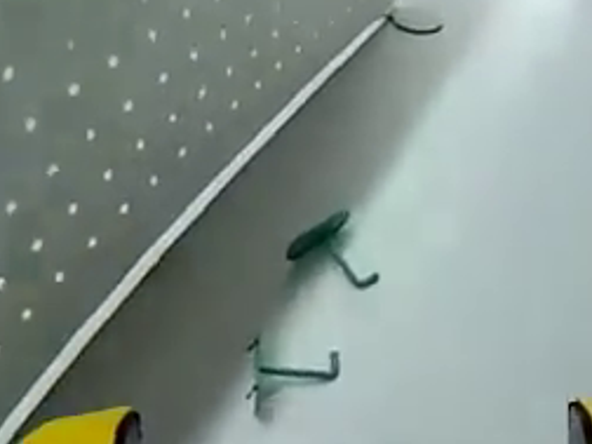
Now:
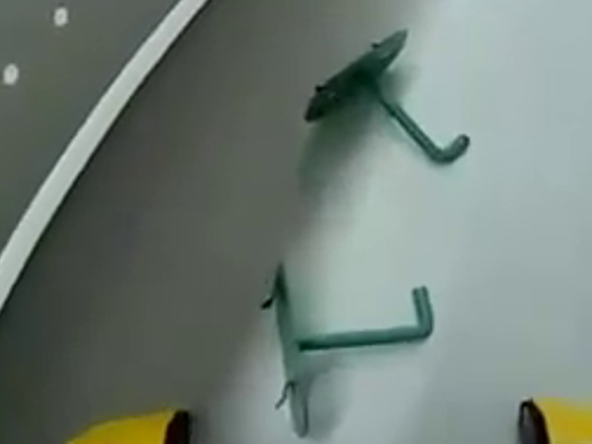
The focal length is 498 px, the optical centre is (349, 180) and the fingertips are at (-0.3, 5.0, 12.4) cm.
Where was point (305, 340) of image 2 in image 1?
[264, 367]
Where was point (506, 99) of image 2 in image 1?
[426, 252]
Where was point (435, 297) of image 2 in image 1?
[343, 358]
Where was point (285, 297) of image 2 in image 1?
[258, 347]
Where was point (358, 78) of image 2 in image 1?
[318, 239]
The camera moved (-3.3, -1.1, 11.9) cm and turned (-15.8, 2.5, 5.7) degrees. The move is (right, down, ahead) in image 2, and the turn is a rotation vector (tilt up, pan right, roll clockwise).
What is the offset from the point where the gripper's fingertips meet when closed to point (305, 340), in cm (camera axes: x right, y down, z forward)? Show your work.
In image 1: (264, 367)
Lens distortion: too large to triangulate
Depth ≈ 12.5 cm
Right of the camera ≈ -1.2 cm
Down from the camera ≈ 4.2 cm
From the fingertips = (right, down, depth) - fingertips = (-1.2, 4.2, 12.5) - (-0.3, 5.0, 12.4) = (-0.9, -0.8, 0.1) cm
Would closing now pinch that exact spot? yes
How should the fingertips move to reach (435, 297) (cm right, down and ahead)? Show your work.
In image 1: (343, 358)
Lens distortion: small
Without the rotation = (343, 358) rotated by (15.8, -2.5, -5.7) degrees = (332, 215)
Disparity in x = 332 - 435 = -103 px
Pixels from centre = 332 - 349 = -17 px
Depth = (focal length · move right - pixels from centre · move ahead) / disparity = (498 · (-3.3) - (-17) · 11.9) / (-103) = (-1643.4 - (-202.3)) / (-103) = -1441.1 / (-103) = 14.0 cm
Right of the camera = (x - centre x) · depth / focal length = (435 - 349) · 14.0 / 498 = 2.4 cm
Down from the camera = (y - centre y) · depth / focal length = (297 - 180) · 14.0 / 498 = 3.3 cm
From the fingertips = (right, down, depth) - fingertips = (2.4, 3.3, 14.0) - (-0.3, 5.0, 12.4) = (2.7, -1.7, 1.6) cm
Would closing now pinch that exact spot? no
